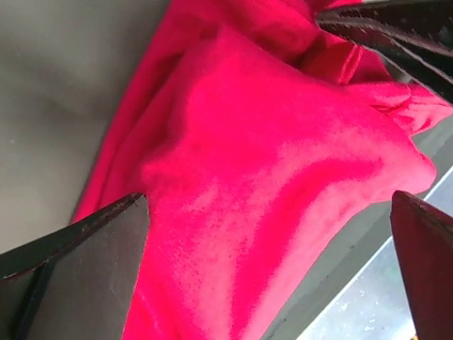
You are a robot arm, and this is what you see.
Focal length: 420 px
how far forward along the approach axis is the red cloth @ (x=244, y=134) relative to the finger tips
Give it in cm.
2.5 cm.
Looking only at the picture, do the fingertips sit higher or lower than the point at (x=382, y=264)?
Higher.
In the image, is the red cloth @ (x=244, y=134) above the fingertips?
Yes.
